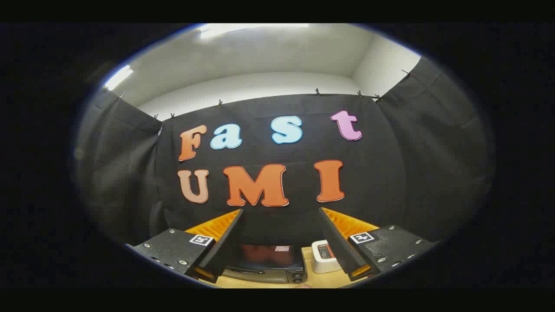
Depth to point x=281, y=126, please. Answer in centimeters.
86.1cm
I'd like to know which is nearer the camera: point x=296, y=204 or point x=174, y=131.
Point x=296, y=204
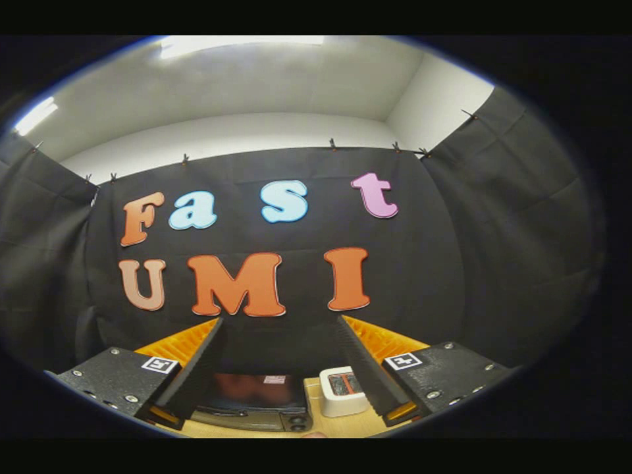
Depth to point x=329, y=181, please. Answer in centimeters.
93.4cm
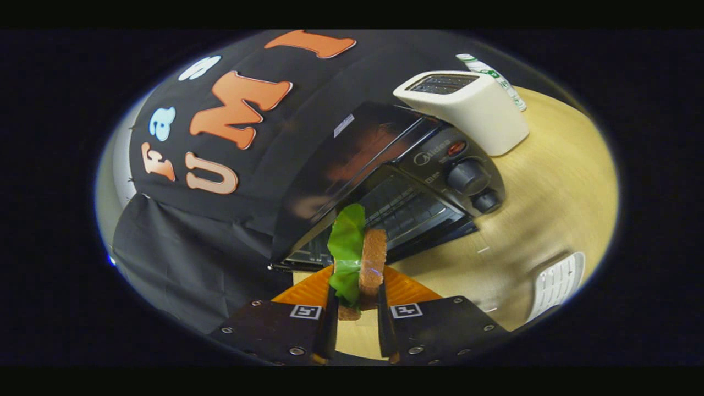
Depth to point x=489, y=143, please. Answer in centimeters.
18.4cm
